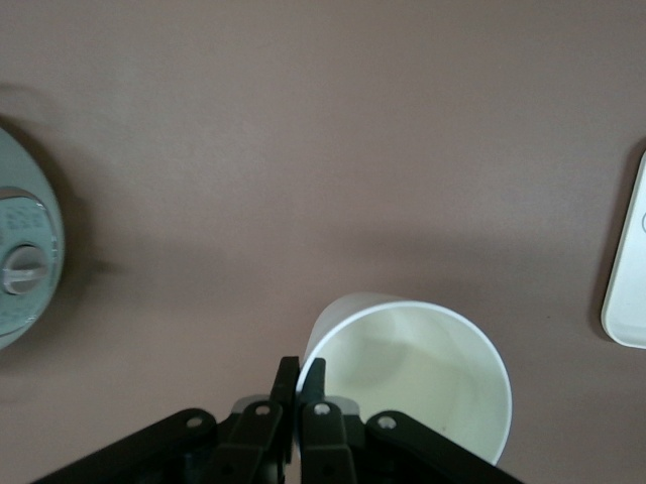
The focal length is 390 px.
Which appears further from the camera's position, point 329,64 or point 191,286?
point 191,286

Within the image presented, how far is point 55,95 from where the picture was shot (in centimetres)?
37.1

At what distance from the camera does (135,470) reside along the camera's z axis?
0.304ft

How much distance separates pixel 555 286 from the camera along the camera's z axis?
0.409 meters

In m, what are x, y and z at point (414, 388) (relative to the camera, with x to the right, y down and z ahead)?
(0.045, 0.072, 0.197)

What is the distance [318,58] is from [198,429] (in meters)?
0.353

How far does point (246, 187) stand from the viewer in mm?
387

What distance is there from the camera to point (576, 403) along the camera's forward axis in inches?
16.81

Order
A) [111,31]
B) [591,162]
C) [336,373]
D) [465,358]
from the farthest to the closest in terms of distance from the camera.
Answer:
1. [591,162]
2. [111,31]
3. [336,373]
4. [465,358]

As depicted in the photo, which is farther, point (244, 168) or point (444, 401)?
point (244, 168)

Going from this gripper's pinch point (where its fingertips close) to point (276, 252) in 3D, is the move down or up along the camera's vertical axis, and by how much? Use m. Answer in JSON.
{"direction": "up", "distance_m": 0.056}

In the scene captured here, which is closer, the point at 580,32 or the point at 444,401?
the point at 444,401

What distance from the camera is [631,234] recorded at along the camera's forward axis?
40.1 cm

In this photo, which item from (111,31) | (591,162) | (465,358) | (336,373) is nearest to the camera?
(465,358)

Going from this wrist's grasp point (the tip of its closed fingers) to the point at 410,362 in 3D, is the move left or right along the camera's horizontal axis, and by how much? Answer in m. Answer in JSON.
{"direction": "right", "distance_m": 0.054}

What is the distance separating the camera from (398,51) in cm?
37.5

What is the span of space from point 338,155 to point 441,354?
0.806ft

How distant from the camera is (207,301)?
15.80 inches

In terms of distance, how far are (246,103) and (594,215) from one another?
370mm

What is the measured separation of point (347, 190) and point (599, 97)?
0.266 metres

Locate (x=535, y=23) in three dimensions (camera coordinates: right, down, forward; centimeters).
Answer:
(20.2, -21.6, 37.5)

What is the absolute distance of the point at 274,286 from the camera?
0.401 meters

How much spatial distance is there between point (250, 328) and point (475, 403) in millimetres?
286

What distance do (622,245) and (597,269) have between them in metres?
0.034

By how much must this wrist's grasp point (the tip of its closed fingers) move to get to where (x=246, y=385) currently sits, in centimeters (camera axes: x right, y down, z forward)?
(-7.4, 8.6, 25.0)

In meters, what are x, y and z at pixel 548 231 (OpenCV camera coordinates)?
(0.230, -0.016, 0.402)

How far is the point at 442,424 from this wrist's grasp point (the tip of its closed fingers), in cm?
6.4
